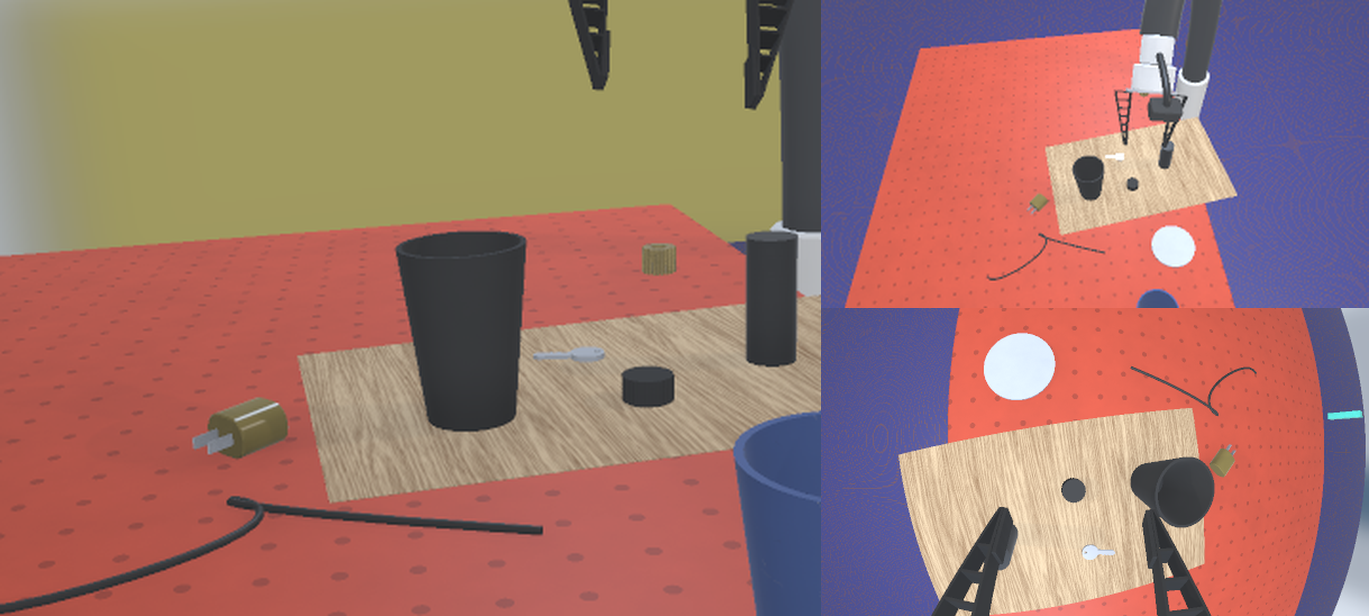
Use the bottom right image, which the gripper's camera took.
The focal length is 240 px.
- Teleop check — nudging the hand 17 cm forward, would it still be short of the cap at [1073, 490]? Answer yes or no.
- no
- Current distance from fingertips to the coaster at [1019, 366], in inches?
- The gap from the gripper tips to the coaster at [1019, 366] is around 9.1 in.
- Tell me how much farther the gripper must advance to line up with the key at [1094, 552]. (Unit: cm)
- In the gripper's forward direction, the gap from the tips to the key at [1094, 552] measures 7.7 cm.
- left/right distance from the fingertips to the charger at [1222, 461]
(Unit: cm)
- The side-to-side move that centers the gripper on the charger at [1222, 461] is 19.9 cm to the right.
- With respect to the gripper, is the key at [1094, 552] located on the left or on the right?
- With respect to the fingers, the key at [1094, 552] is located on the right.
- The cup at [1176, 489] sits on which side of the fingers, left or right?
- Measured against the claw, the cup at [1176, 489] lies right.
